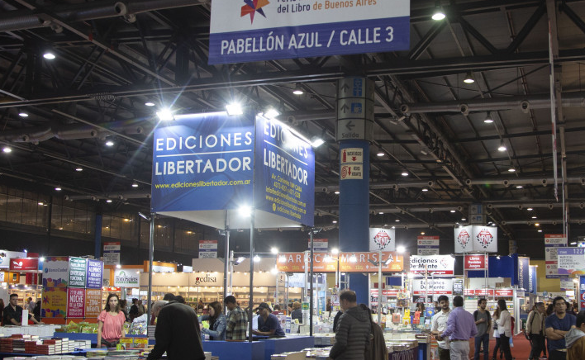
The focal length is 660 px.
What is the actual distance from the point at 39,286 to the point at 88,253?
6.78 metres

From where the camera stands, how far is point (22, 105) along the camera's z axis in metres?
14.0

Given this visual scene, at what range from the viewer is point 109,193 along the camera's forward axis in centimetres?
2629

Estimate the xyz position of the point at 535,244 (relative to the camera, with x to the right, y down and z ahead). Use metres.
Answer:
(15.94, 4.26, 42.27)

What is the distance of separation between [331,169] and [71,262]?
29.1 ft

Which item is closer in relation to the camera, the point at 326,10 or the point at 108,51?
the point at 326,10

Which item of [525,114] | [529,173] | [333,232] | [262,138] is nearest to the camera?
[262,138]

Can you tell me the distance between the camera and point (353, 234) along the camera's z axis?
462 inches

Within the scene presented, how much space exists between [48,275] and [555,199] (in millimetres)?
18040

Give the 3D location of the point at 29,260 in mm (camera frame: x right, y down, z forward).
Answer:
(-8853, 2753, 23201)

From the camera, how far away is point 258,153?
7.76 m

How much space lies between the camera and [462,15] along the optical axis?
35.5 feet

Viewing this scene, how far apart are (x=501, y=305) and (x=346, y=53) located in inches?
547

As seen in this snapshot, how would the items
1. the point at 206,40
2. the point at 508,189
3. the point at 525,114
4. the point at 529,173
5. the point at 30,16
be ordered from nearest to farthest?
1. the point at 30,16
2. the point at 206,40
3. the point at 525,114
4. the point at 529,173
5. the point at 508,189

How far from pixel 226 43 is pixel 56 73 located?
37.6ft

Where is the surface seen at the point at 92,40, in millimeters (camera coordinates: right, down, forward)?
(-3184, -2229, 11097)

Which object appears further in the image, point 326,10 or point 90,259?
point 90,259

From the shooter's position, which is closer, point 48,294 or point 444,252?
point 48,294

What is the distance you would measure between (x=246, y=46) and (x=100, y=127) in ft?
43.6

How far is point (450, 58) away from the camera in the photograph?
11.0m

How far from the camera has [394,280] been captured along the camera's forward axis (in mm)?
26285

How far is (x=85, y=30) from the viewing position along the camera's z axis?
35.7 ft

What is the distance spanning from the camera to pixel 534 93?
14413 mm
